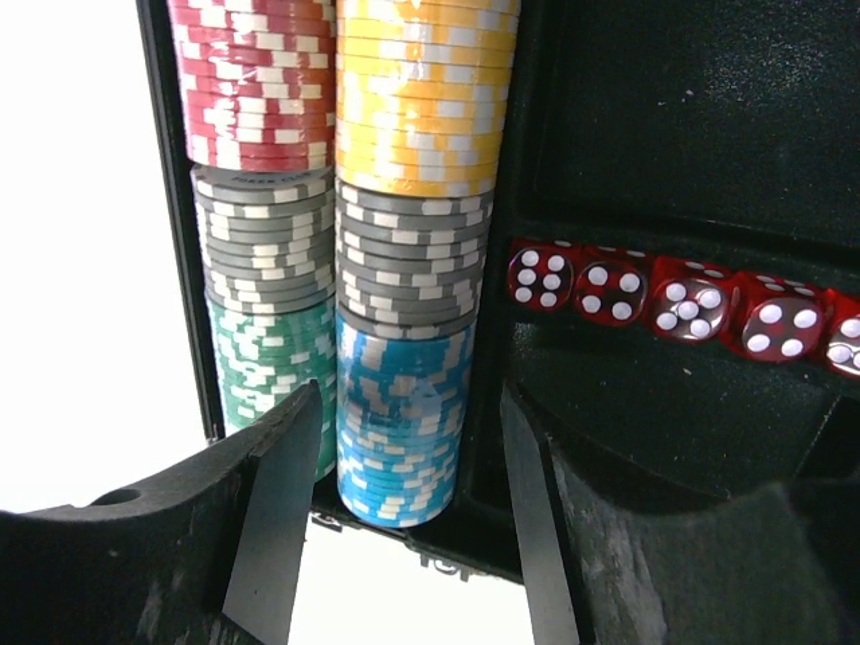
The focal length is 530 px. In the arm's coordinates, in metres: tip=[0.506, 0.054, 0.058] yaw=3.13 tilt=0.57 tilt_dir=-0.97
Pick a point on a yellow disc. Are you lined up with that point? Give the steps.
Yellow disc: at (393, 50)
Spot straight below the gripper: (412, 395)
Error right in the image ~ 0.003 m
Error up in the image ~ 0.086 m
Image right, in the arm's axes = (cos(yaw), sin(yaw)) = (cos(3.13), sin(3.13)) = (-1.000, 0.012)
Image up, in the arm's axes = (-sin(yaw), cos(yaw)) = (-0.012, -1.000)
Move = error right * image right + error up * image up = 0.003 * (-1.000, 0.012) + 0.086 * (-0.012, -1.000) = (-0.004, -0.086) m
Goal = tip + move = (0.506, 0.054) + (-0.004, -0.086) = (0.502, -0.032) m
Length of the move = sqrt((-0.004)**2 + (-0.086)**2) = 0.086 m
Lined up (within 0.02 m)? 0.086 >= 0.02, so no
